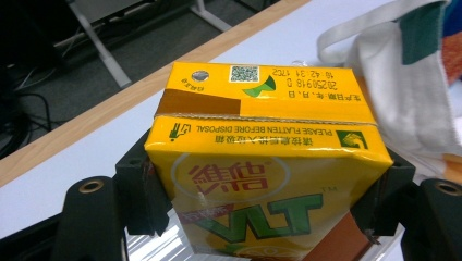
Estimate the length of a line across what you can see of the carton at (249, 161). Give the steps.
Physical span: about 6.9 cm
Edge pixels: (149, 157), (389, 167)
Apparent span = sqrt((389 - 149)^2 + (167 - 157)^2) = 240 px
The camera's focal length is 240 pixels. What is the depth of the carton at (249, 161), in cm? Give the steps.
Depth = focal length * physical span / apparent span = 240 * 6.9 / 240 = 6.9 cm
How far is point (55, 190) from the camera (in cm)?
29.6
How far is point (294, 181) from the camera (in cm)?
7.6
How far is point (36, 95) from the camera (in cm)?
144.7
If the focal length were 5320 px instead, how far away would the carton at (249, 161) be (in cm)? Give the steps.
Depth = focal length * physical span / apparent span = 5320 * 6.9 / 240 = 152.9 cm
